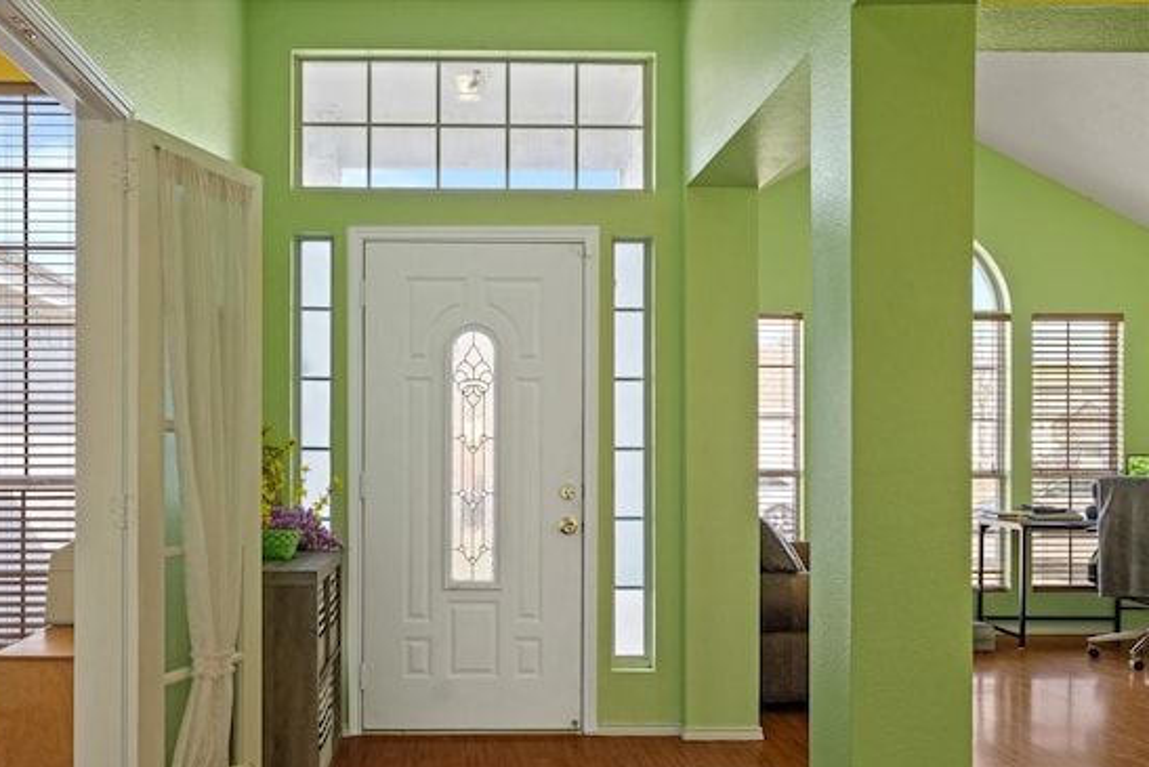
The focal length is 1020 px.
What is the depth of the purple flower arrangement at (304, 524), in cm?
421.1
